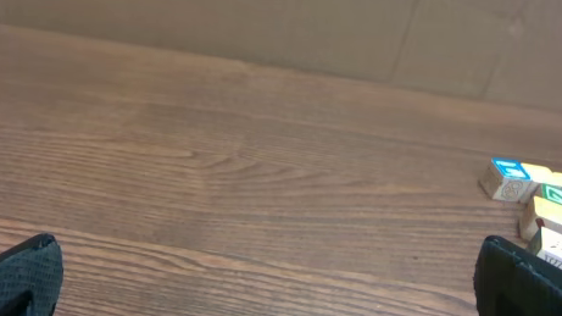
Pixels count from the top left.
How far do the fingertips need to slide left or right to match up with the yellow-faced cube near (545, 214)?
Seen from the wrist camera, the yellow-faced cube near (545, 214) is offset from the fingertips by 24.6 cm right.
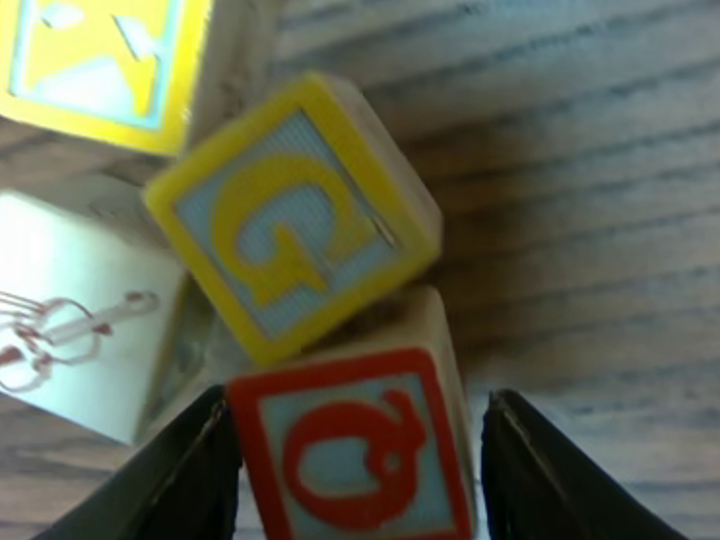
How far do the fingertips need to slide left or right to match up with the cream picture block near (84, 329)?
Seen from the wrist camera, the cream picture block near (84, 329) is offset from the fingertips by 3.9 cm left.
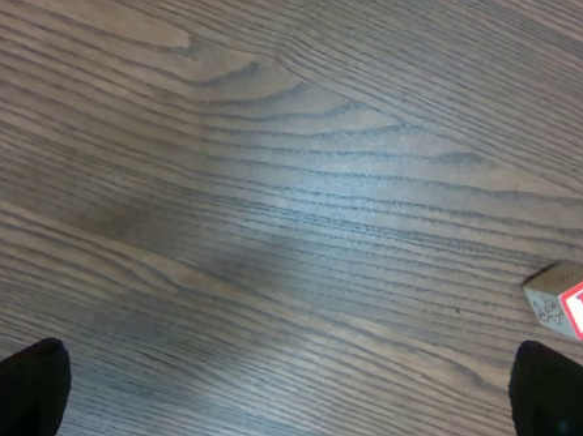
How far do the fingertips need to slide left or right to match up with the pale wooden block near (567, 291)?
Seen from the wrist camera, the pale wooden block near (567, 291) is offset from the fingertips by 16.0 cm right.
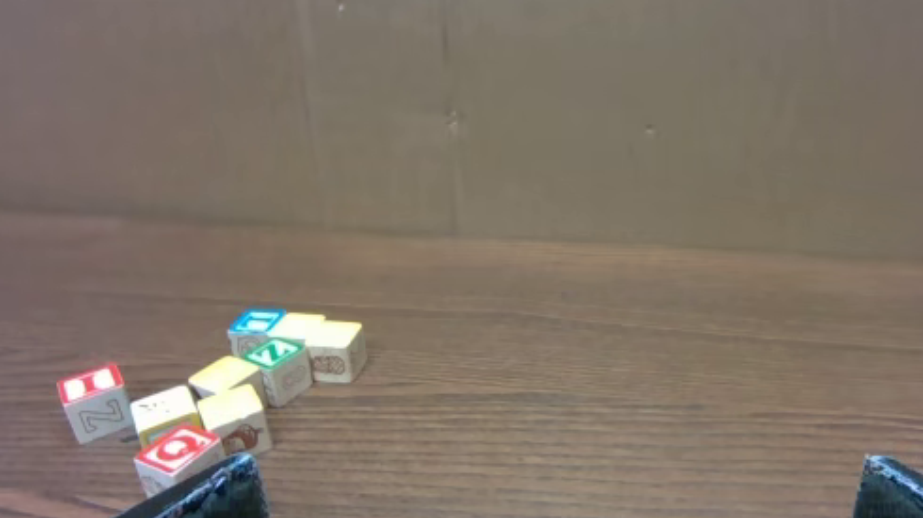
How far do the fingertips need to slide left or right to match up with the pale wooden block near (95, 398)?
Seen from the wrist camera, the pale wooden block near (95, 398) is offset from the fingertips by 27.3 cm left.
